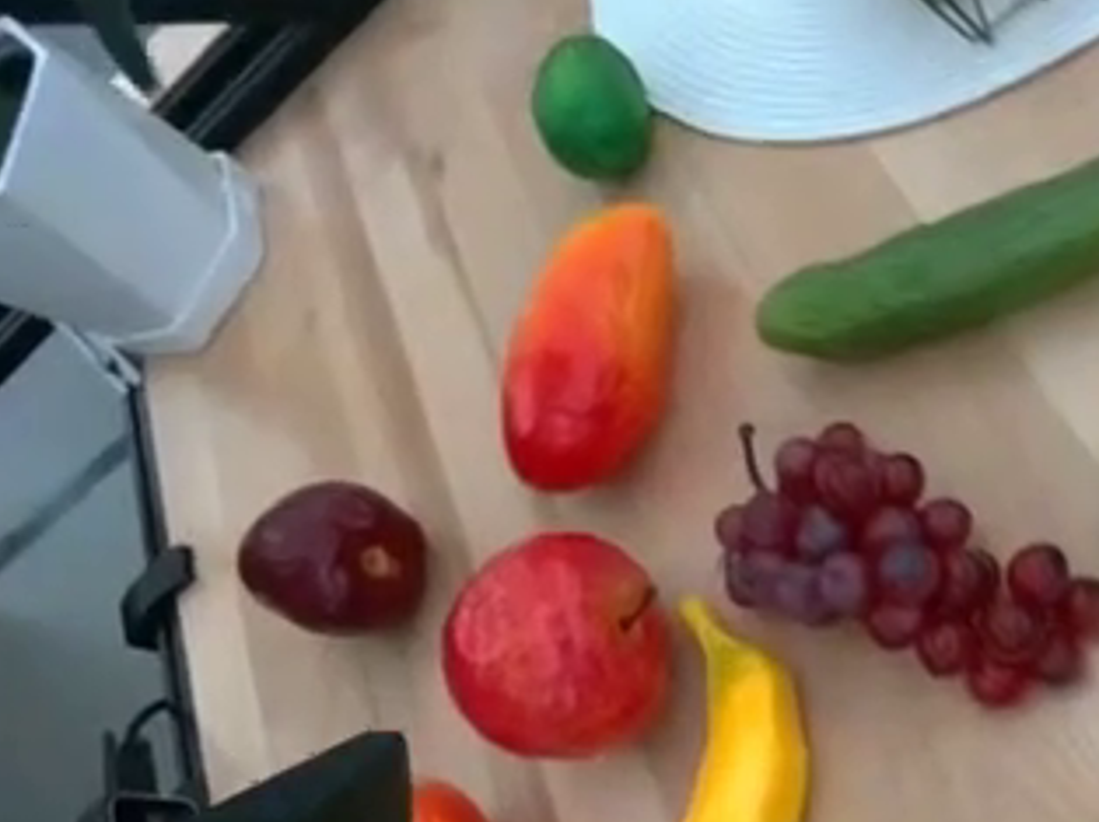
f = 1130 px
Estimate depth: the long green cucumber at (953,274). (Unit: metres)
0.374
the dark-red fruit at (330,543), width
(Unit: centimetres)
7.7
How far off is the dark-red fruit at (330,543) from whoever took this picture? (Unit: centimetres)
46.3
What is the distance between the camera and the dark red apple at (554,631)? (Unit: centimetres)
36.8
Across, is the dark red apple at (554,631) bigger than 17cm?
no
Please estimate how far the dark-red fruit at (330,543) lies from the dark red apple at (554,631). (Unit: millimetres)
145
